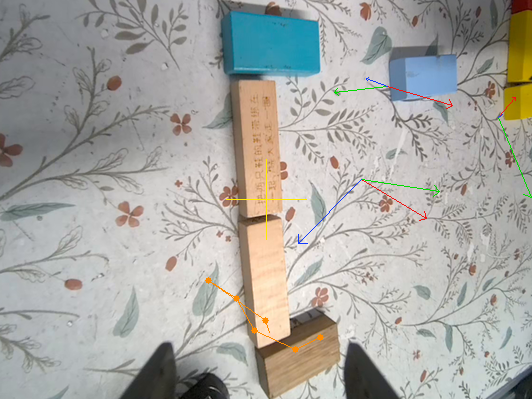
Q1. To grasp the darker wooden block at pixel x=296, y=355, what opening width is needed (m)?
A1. Approximately 0.033 metres.

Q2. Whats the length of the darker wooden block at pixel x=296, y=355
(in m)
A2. Somewhere around 0.061 metres.

